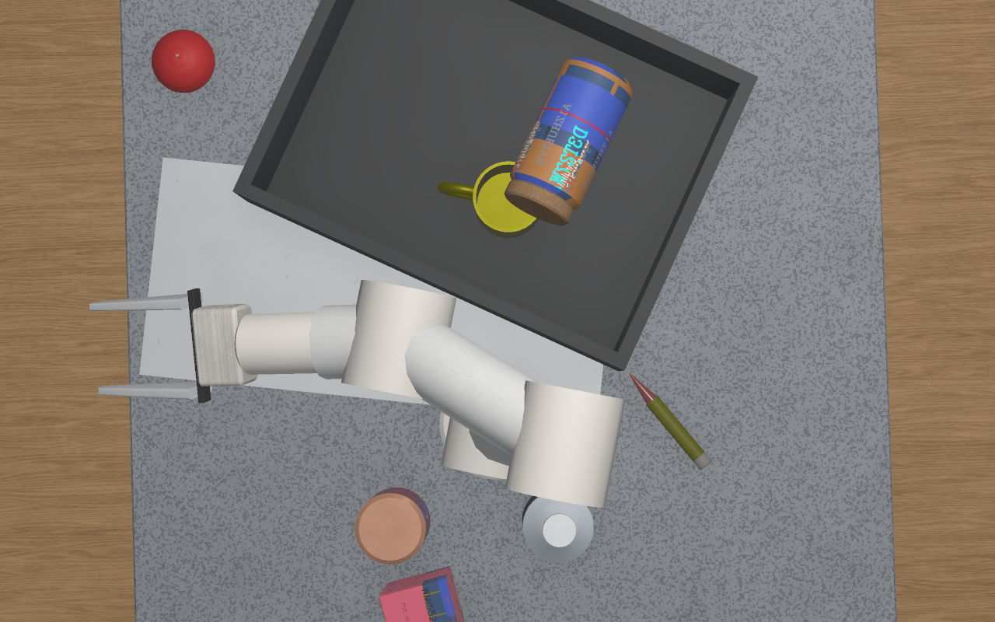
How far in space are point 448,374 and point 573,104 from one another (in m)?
0.329

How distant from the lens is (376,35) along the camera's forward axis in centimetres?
216.6

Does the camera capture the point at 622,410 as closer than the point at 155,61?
Yes

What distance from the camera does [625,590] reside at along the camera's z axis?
215.0 centimetres

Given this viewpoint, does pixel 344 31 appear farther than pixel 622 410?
Yes

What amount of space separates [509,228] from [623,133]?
0.480 ft

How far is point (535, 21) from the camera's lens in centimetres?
216.6

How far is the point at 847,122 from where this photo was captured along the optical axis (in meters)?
2.165

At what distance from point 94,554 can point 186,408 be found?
95.3cm

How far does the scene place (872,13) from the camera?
7.113 ft

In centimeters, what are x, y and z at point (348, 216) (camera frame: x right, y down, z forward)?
(-14.6, -9.3, 216.0)

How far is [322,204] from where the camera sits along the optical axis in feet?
7.089

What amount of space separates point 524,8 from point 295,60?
25.4 cm

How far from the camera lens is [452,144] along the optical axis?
7.093 ft

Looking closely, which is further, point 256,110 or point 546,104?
point 256,110

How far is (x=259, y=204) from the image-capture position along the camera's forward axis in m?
2.086

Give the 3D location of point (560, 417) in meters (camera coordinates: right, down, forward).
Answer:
(0.051, 0.086, 1.763)

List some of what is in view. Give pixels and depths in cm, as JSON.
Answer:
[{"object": "bottle", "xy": [556, 529], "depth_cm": 199.3}, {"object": "jar", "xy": [568, 140], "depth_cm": 201.1}]
